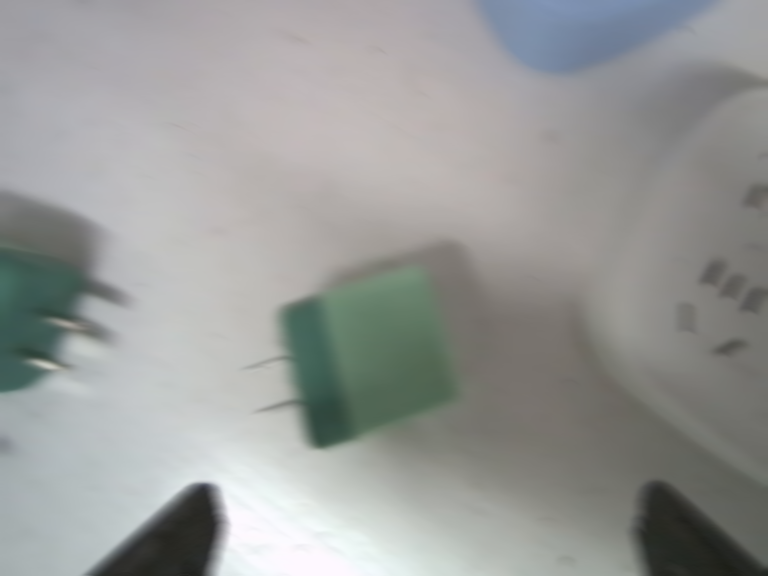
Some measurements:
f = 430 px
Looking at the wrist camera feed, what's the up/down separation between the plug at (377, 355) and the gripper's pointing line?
Up by 0.012 meters.
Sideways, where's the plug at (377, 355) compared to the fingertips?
Left by 0.013 meters.
